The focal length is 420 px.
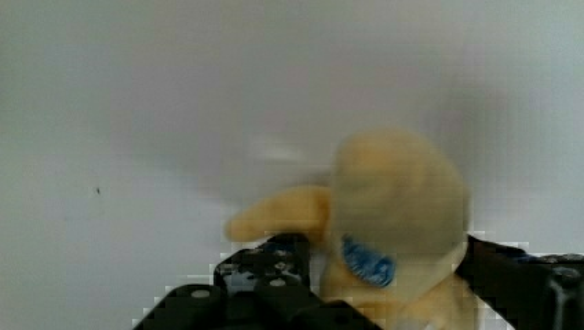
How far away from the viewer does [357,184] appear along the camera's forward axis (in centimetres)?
16.3

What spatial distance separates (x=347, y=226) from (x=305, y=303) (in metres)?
0.069

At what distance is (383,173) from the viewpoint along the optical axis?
16.2cm

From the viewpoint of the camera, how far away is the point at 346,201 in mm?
163

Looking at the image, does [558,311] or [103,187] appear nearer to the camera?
[558,311]

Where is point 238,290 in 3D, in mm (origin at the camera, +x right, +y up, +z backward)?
(-15, -33, -109)

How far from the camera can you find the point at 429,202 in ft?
0.531

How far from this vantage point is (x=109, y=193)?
0.163 m

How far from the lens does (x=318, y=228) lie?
0.550ft

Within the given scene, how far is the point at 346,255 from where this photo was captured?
6.26 inches

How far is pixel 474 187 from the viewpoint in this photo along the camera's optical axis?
0.554ft

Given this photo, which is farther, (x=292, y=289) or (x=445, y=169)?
(x=445, y=169)

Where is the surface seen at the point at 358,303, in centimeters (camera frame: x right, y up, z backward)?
(2.1, -5.1, -15.1)

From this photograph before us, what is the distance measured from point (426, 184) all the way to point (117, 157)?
0.391ft

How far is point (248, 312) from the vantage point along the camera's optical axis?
10.3cm

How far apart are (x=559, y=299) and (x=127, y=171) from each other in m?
0.149

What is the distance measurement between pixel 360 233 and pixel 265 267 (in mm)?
51

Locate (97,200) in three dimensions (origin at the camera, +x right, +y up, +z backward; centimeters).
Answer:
(-7.6, -1.5, -16.2)

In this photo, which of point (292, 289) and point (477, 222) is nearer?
point (292, 289)

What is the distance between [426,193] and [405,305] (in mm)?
42
